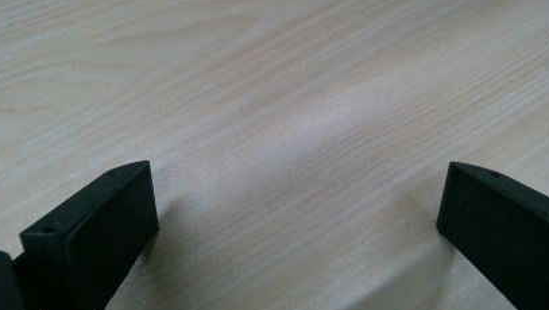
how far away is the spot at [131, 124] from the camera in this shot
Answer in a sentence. The camera sees the spot at [131, 124] at a depth of 14.4 cm.
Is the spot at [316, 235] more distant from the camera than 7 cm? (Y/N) Y
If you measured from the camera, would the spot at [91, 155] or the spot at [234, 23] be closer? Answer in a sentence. Comparing how far the spot at [91, 155] and the spot at [234, 23] are from the camera, the nearer is the spot at [91, 155].
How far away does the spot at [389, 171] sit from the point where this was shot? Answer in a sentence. The z-distance from the camera to the spot at [389, 171] is 13.6 cm.
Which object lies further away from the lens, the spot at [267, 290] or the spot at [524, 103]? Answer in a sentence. From the camera's viewpoint, the farther of the spot at [267, 290] and the spot at [524, 103] is the spot at [524, 103].
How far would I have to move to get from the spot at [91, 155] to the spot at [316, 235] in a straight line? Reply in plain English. Straight-line distance, the spot at [91, 155] to the spot at [316, 235]: 11.1 cm.
